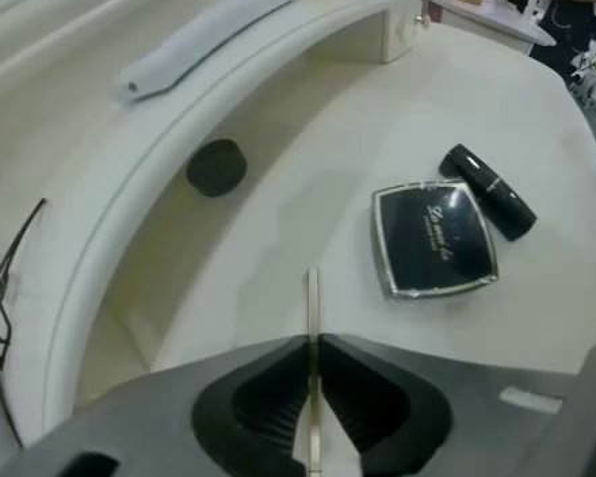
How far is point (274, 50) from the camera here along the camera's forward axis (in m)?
0.073

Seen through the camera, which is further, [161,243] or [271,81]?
[271,81]

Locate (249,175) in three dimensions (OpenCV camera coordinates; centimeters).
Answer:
(-4.0, -5.2, 16.3)

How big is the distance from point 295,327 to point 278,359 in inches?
1.54

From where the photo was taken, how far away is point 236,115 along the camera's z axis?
0.201 m

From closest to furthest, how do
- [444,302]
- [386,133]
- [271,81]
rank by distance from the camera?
[444,302]
[386,133]
[271,81]

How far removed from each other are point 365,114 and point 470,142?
0.097 metres

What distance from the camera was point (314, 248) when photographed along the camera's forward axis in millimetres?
128

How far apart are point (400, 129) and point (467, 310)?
0.487ft

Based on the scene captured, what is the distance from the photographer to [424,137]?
0.143 m

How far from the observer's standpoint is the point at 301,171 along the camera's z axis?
0.505 feet

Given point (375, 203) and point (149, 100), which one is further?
point (375, 203)

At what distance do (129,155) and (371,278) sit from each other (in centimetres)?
12.8

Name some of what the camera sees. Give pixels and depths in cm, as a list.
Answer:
- lipstick (489, 190): 9.6 cm
- compact (434, 241): 9.4 cm
- stick (313, 302): 11.6 cm

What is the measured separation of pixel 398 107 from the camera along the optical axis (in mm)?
162

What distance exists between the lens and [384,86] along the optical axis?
17.8 centimetres

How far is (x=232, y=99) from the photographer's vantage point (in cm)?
6.9

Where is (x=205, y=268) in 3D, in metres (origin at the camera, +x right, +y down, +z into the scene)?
(-0.067, 0.022, 0.140)
